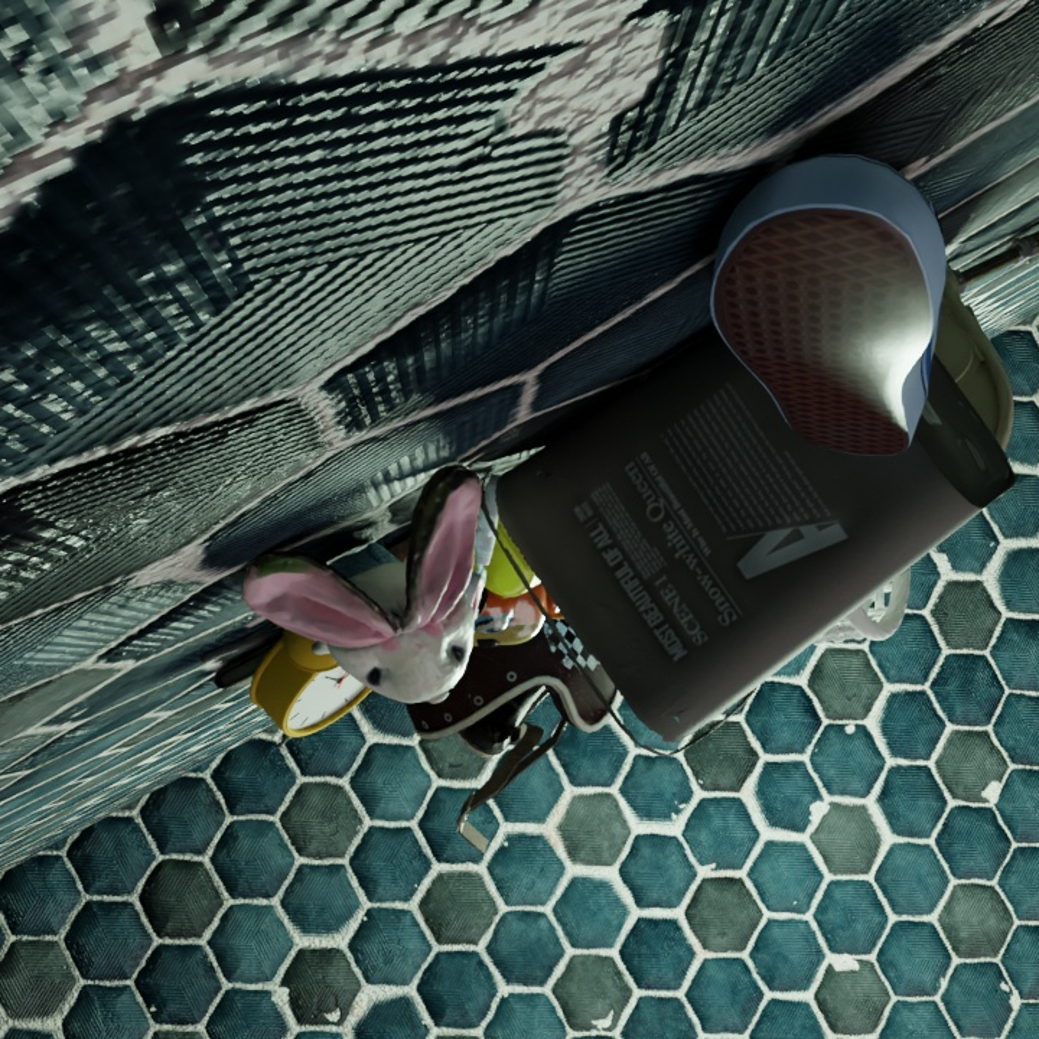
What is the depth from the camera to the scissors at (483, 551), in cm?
83.8
